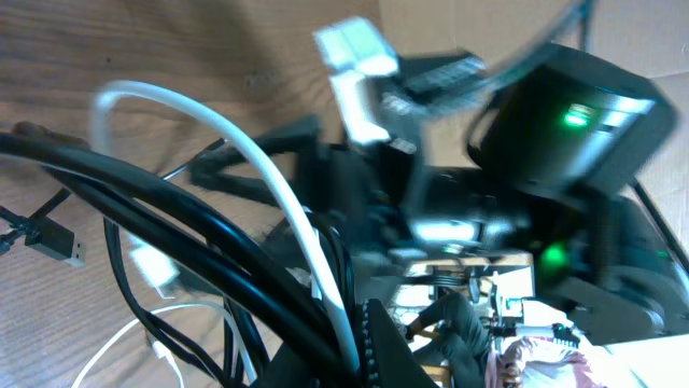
Guess how far the spot at column 76, row 223 is from the lens. In cm, please. Round it.
26cm
How far does the spot at column 76, row 223 sit from the spot at column 437, row 162 (cm)? Round it.
79cm
what's the real distance the spot at column 22, row 316 to the spot at column 642, row 267
In cm, please. Round it.
37cm
How much distance separates the camera from the spot at column 642, row 267 (cm)? Round it.
17cm
Determine whether the spot at column 492, row 180 is located at a distance greater than 9.2cm from the camera.
yep
Judging by depth only, is the spot at column 270, row 86 nearer to the viewer than the spot at column 61, row 87?
nope
Work out how far the spot at column 437, row 162 is from the camera's viewpoint. In cm, please. Round it.
91cm
Looking at this photo, what's the depth of the spot at column 22, row 316 (cm)? Round it.
23cm
